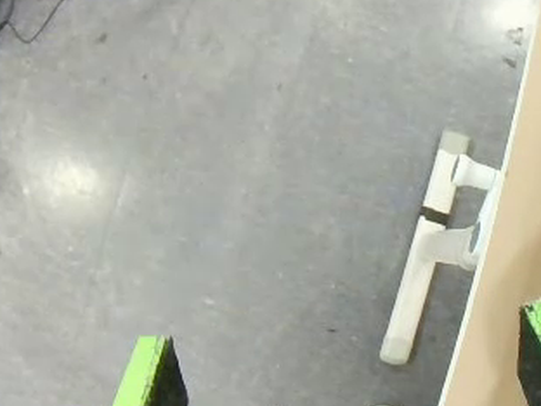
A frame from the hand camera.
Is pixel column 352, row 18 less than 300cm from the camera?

Yes

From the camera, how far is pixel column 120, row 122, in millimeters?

1406mm

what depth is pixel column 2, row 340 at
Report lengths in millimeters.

1408mm

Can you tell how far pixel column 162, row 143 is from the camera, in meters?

1.394m

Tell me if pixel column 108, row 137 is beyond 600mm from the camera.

Yes

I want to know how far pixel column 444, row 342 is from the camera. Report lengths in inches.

51.9in

